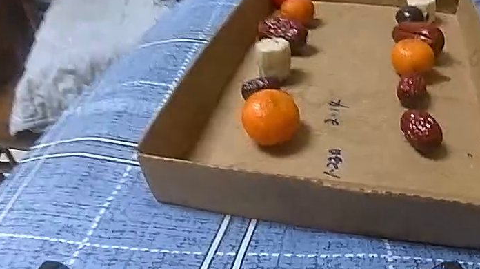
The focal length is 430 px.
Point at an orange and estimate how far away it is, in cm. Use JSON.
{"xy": [272, 119], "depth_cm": 24.3}
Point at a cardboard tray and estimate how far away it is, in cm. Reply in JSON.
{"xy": [352, 156], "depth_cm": 24.4}
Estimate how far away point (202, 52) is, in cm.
29.4
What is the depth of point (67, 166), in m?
0.257
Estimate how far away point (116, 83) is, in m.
0.328
